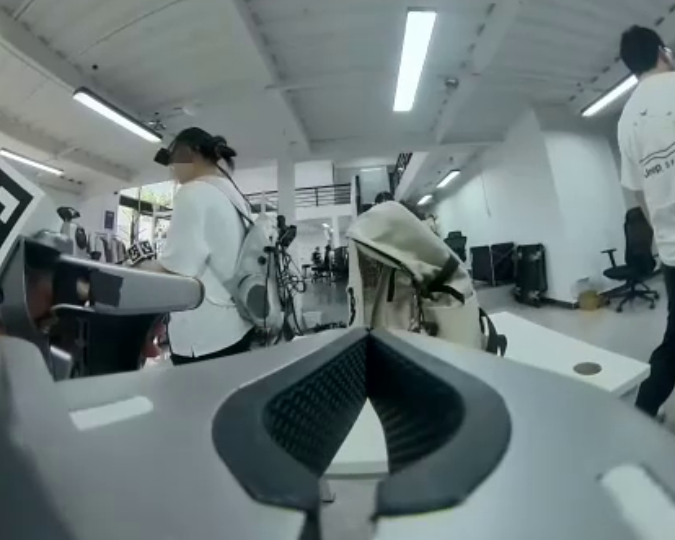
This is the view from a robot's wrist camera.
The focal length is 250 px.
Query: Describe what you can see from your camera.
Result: A bright indoor workspace with white walls and ceiling lights, where two people in white tops stand near a pale bag and a white table, with dark gripper jaws in the foreground.
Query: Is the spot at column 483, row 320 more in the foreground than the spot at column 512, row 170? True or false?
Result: true
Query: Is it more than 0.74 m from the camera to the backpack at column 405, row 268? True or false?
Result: false
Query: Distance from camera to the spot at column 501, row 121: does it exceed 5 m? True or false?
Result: false
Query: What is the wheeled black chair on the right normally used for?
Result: It is normally used for sitting on, usually at a desk.
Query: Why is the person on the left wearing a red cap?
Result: The cap is black, not red.
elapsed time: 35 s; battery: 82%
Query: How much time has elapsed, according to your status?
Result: 35 seconds.
